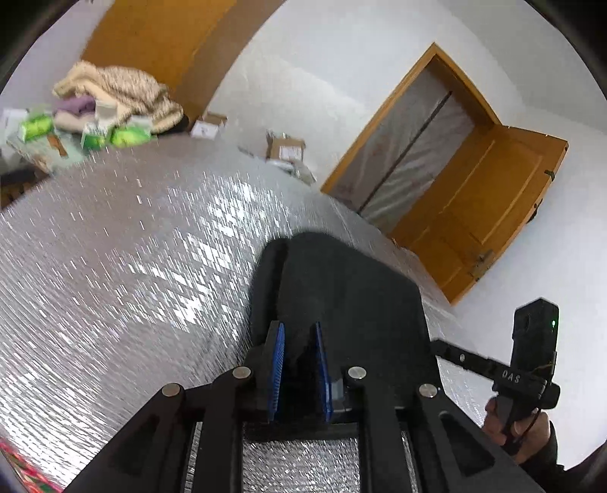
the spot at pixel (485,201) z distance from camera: 110 cm.
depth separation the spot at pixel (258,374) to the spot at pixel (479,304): 90 cm.
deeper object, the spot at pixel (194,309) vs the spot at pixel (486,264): The spot at pixel (486,264).
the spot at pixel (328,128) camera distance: 131 cm.
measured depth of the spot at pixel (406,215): 193 cm.
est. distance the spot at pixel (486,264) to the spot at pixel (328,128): 125 cm.
